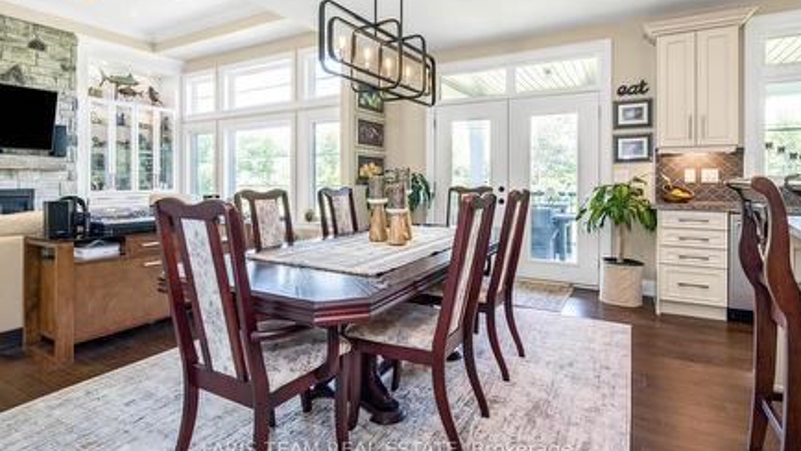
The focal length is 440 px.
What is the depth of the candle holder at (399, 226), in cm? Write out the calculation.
Edge pixels: (398, 208), (398, 245)
Physical size ≈ 21.7 cm
Size in the image = 245 - 208 = 37 px
Distance = focal length × physical size / size in the image = 440 × 21.7 / 37 = 258.1 cm
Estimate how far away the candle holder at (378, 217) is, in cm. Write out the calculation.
Edge pixels: (377, 198), (377, 242)
Physical size ≈ 27.2 cm
Size in the image = 242 - 198 = 44 px
Distance = focal length × physical size / size in the image = 440 × 27.2 / 44 = 272.0 cm
